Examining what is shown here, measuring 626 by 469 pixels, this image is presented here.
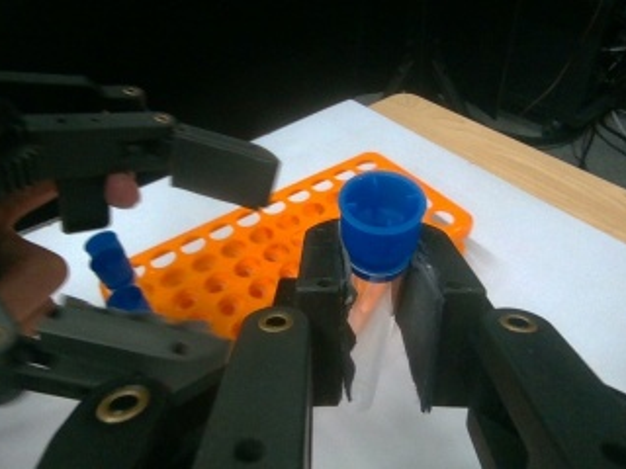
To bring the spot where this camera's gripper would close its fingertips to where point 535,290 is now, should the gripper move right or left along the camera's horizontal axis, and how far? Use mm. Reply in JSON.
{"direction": "right", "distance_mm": 151}

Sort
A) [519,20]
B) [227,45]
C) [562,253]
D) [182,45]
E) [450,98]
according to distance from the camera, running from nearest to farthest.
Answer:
[562,253] < [182,45] < [227,45] < [519,20] < [450,98]

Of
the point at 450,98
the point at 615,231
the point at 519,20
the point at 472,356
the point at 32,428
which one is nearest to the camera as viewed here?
the point at 472,356

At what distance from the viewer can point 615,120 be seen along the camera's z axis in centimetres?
158.3

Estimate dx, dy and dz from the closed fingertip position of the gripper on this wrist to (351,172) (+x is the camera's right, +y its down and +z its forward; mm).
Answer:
(20, -59, 250)

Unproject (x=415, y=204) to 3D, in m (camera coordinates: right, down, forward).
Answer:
(0.017, -0.005, 0.070)

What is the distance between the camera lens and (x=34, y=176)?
14.2 centimetres

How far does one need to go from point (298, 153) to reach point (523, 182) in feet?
0.79

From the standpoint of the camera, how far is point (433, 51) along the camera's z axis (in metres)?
1.46

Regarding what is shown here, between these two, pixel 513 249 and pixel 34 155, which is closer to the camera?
pixel 34 155

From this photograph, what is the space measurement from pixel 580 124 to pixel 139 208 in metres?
1.55

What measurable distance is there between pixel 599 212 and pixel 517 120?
4.118ft

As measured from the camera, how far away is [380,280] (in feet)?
0.25

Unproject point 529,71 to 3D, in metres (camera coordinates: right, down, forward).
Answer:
(0.705, -0.533, 1.350)

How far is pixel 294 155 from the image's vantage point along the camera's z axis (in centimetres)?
47.2

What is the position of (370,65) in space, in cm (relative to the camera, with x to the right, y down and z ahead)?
(19.9, -58.0, 144.6)

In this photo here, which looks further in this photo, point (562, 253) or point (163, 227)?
point (163, 227)

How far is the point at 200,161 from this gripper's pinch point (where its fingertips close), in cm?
8.8

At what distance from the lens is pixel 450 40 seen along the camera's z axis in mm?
1441

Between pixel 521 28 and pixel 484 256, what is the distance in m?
1.27

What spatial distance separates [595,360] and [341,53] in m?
1.25

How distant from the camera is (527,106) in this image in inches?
55.53

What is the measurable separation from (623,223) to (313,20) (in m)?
1.06

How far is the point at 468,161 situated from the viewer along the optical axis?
1.412 feet

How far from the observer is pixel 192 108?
1.06 m

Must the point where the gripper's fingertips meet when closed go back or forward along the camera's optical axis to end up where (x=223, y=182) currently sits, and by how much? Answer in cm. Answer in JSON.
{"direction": "forward", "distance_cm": 6.0}

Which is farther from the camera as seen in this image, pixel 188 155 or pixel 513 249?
pixel 513 249
